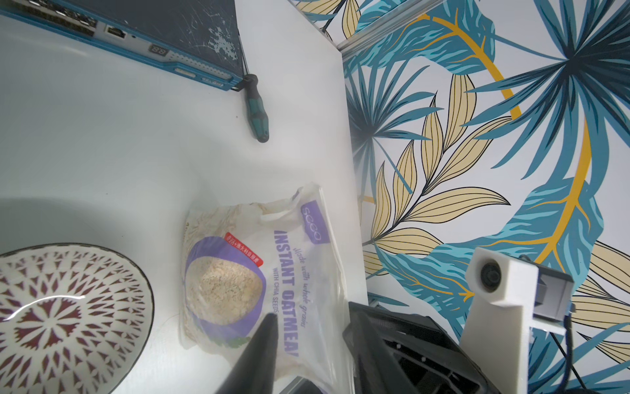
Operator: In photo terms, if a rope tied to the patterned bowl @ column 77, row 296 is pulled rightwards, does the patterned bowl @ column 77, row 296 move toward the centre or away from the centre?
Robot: toward the centre
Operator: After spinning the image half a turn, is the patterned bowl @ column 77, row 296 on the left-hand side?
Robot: no
